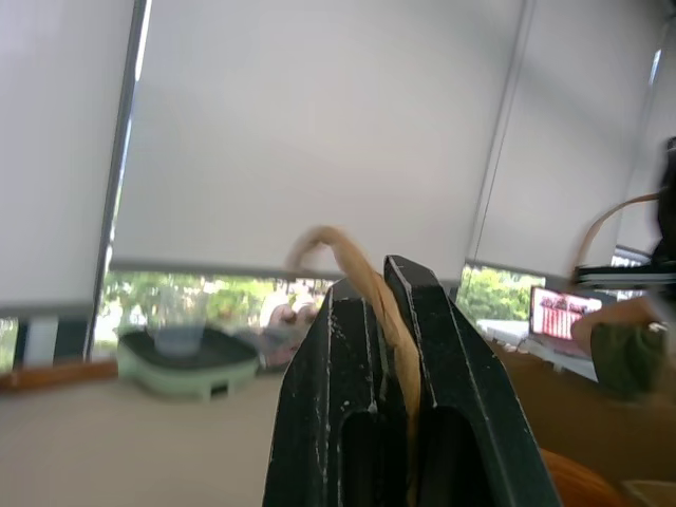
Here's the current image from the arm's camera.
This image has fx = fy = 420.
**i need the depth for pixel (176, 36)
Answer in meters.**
Somewhere near 0.745 m.

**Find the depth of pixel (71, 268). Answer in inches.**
26.1 in or so.

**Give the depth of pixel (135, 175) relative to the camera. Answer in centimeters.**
Roughly 73.1 cm from the viewpoint.

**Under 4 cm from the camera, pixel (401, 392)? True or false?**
false

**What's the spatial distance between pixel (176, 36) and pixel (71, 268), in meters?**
Around 0.451 m.

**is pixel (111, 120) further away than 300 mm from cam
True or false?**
true

